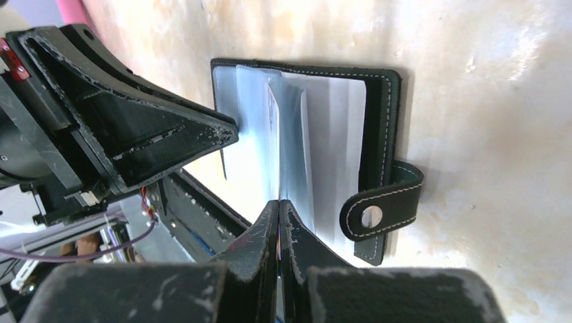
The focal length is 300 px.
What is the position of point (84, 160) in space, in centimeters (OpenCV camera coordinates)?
(-12.1, 0.0, 17.9)

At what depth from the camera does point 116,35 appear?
1.301 feet

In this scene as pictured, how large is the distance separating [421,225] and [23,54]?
0.212 m

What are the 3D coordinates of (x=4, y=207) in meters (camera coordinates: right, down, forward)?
(-0.361, 0.059, 0.381)

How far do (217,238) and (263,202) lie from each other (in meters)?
0.134

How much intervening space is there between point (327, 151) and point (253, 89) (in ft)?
0.238

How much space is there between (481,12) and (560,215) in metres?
0.074

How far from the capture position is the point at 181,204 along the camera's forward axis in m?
0.408

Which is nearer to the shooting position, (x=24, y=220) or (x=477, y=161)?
(x=477, y=161)

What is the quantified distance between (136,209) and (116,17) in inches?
16.53

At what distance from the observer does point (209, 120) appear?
19.3cm

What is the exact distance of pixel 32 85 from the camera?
15.4cm

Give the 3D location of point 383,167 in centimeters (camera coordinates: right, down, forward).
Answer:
(4.6, 0.3, 13.8)

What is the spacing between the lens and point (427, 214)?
0.137m

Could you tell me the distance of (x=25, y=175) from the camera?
182 mm

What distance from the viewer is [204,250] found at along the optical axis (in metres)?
0.383

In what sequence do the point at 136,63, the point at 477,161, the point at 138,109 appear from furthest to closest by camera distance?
1. the point at 136,63
2. the point at 138,109
3. the point at 477,161

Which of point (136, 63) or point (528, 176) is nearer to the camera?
point (528, 176)

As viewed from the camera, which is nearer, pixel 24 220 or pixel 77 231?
pixel 24 220

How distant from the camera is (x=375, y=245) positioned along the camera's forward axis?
0.527ft

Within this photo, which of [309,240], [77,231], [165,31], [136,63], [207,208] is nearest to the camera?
[309,240]

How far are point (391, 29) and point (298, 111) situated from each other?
58mm

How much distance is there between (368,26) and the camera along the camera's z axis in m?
0.130
